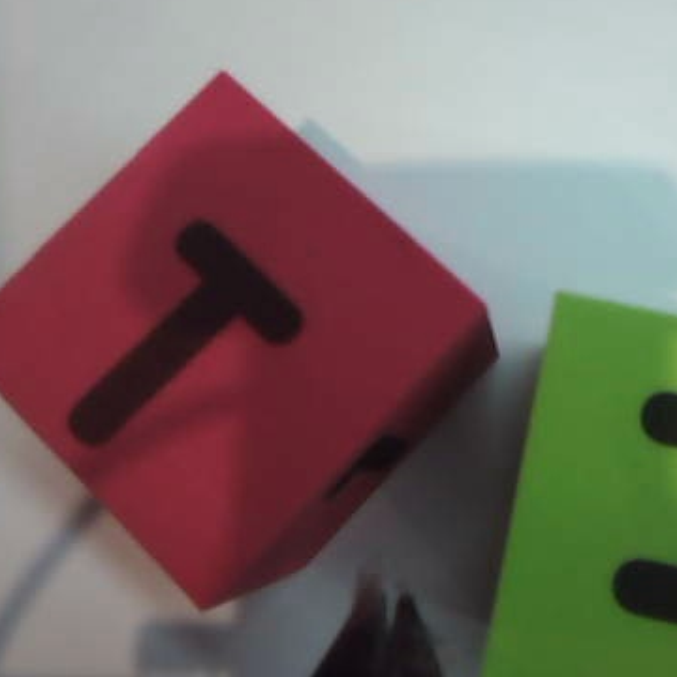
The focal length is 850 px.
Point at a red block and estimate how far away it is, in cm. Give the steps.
Position in the image: (228, 343)
Endpoints: (89, 490), (373, 205)
Size in the image = sqrt((373 - 89)**2 + (490 - 205)**2) = 402 px
Actual size ~ 5.0 cm
Depth = focal length * actual size / size in the image = 850 * 5.0 / 402 = 10.6 cm
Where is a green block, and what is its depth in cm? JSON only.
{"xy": [621, 486], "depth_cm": 10.2}
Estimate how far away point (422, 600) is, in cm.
14.9
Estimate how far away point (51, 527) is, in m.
0.155
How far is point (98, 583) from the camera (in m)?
0.153
